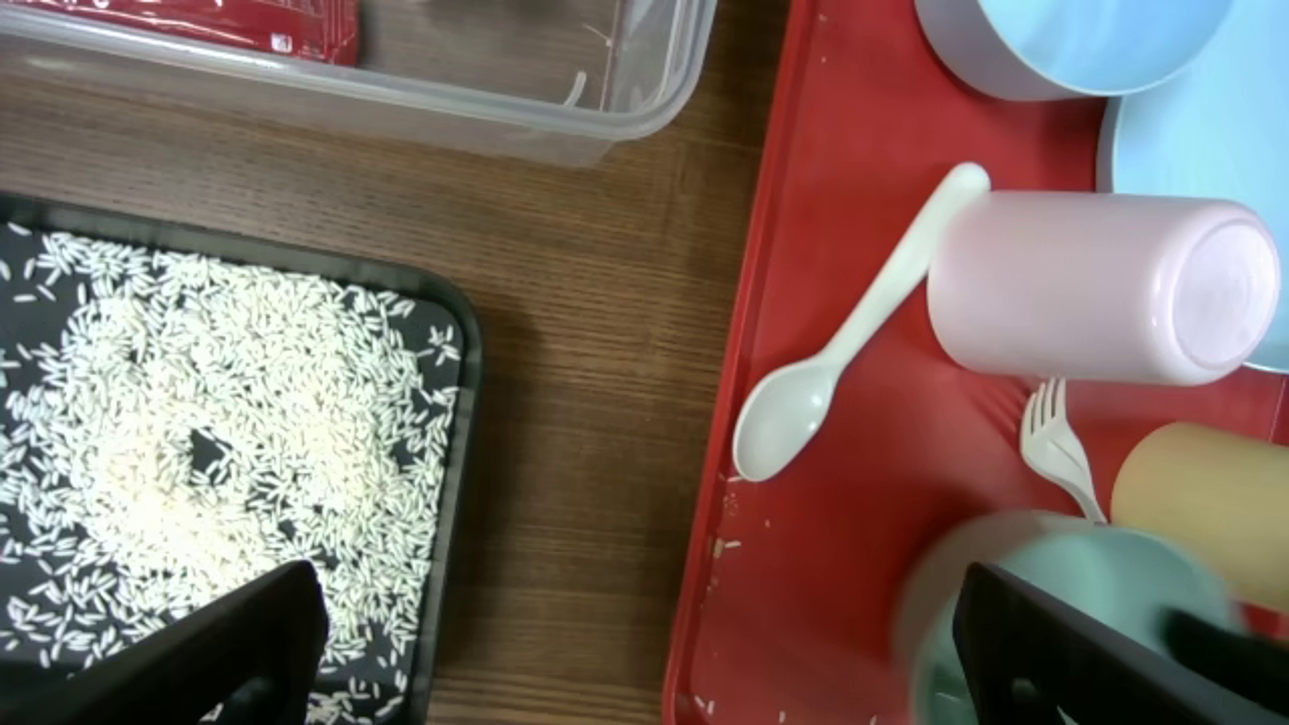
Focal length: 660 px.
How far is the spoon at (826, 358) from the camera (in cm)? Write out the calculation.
True span ≈ 15.9 cm
Endpoints: (737, 470), (980, 166)
Apparent span = √((980 - 737)² + (470 - 166)²) = 389 px
Depth = focal length × true span / apparent span = 660 × 15.9 / 389 = 27.0 cm
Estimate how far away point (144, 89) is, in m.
0.22
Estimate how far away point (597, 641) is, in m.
0.27
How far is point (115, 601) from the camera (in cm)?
22.9
